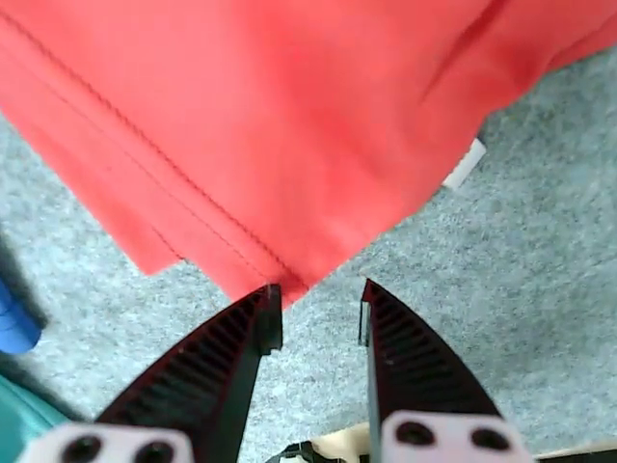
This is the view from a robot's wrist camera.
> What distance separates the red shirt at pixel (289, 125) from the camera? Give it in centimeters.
Seen from the camera, the red shirt at pixel (289, 125) lies at a depth of 12.1 cm.
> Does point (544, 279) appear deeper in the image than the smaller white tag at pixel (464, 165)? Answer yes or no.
yes
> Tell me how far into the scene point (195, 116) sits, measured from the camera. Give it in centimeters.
The range from the camera to point (195, 116) is 11.8 cm.
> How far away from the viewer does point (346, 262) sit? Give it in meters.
Looking through the camera, point (346, 262) is about 0.148 m away.
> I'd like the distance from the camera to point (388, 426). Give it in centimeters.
The estimated depth of point (388, 426) from the camera is 7.4 cm.
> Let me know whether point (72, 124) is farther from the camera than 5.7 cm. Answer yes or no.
yes
